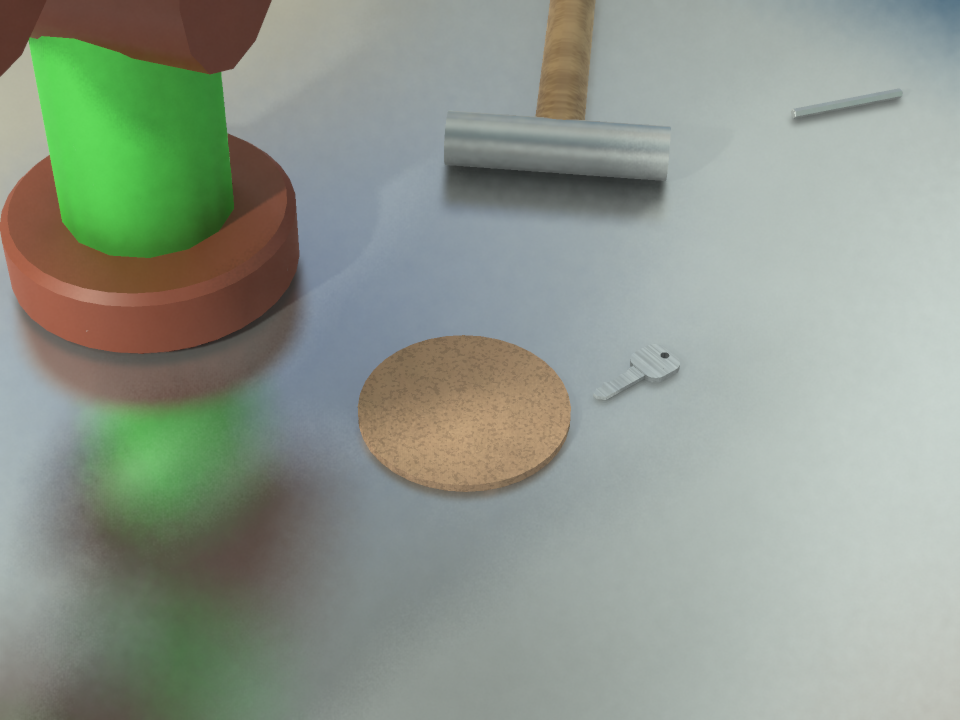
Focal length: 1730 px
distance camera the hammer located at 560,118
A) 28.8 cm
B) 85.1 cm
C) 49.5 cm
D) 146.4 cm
B) 85.1 cm
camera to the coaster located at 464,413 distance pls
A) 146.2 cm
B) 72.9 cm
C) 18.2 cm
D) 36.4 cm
B) 72.9 cm
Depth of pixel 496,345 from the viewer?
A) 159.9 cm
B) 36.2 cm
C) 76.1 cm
C) 76.1 cm
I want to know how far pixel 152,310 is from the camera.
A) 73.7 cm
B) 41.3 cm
A) 73.7 cm
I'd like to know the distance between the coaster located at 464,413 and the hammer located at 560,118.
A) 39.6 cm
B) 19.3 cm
B) 19.3 cm
